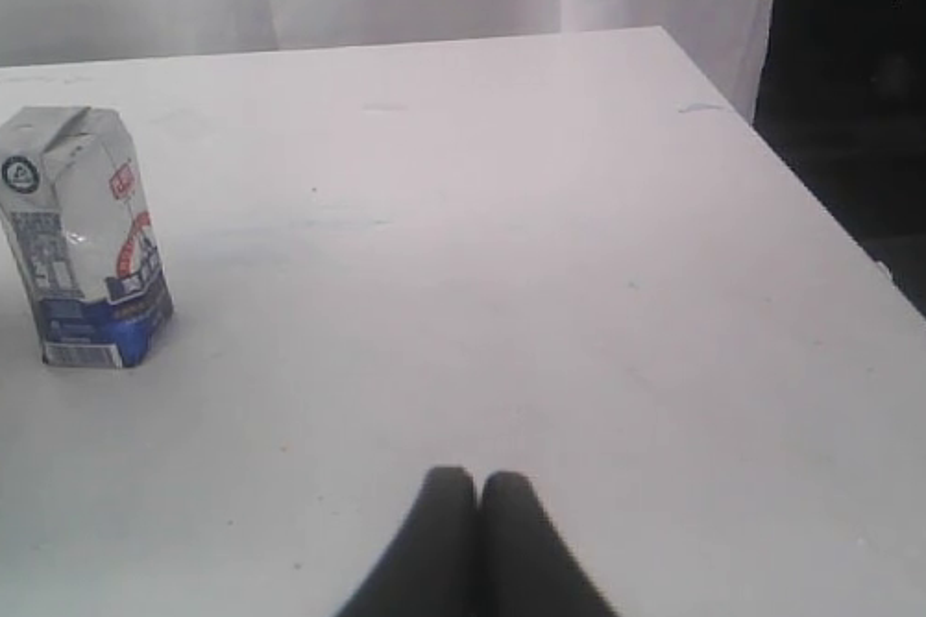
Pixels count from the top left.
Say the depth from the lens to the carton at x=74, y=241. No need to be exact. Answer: 36 centimetres, roughly.
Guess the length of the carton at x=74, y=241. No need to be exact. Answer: Roughly 11 centimetres at its longest.
